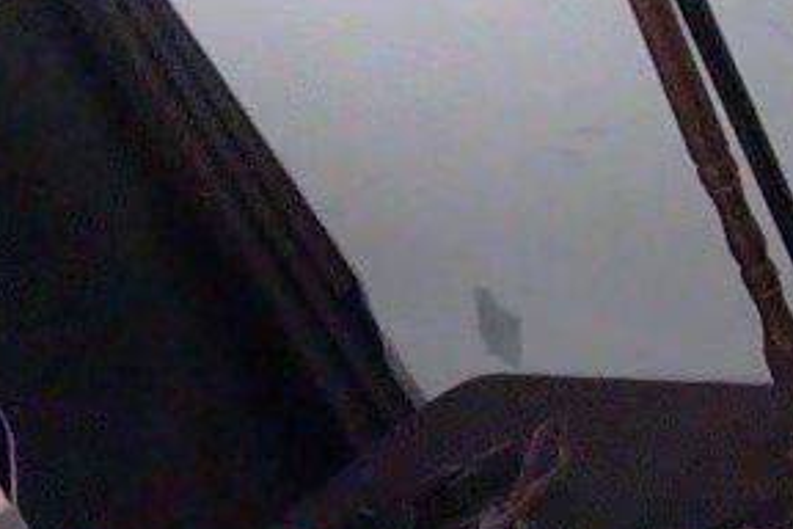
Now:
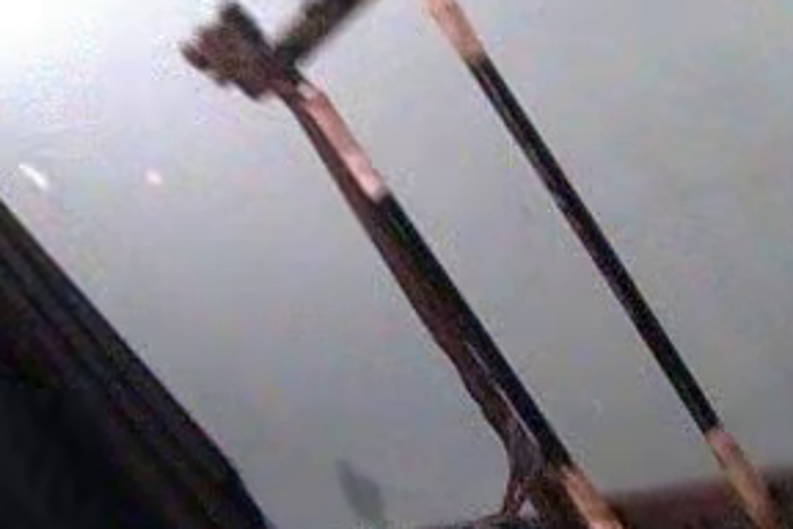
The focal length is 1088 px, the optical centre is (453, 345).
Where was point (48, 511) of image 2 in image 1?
[160, 299]
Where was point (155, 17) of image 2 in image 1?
out of view
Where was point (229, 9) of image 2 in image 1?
out of view
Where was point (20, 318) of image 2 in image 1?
[147, 86]
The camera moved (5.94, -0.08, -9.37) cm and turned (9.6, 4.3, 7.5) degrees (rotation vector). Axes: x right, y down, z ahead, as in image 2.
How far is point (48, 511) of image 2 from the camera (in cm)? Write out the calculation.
Same point in image 1: (160, 299)
Lens distortion: small
Without the rotation = (160, 299) rotated by (-9.6, -4.3, -7.5) degrees = (76, 528)
Disparity in x = 76 - 48 = 28 px
Pixels from centre = 76 - 453 = -377 px
Depth = (focal length · move right - pixels from centre · move ahead) / disparity = (1088 · 5.94 - (-377) · (-9.37)) / 28 = (6462.72 - 3532.49) / 28 = 2930.23 / 28 = 104.7 cm
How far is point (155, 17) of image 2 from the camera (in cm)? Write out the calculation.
Same point in image 1: out of view, so can't triangulate
Depth by eye ≈ 75.2 cm
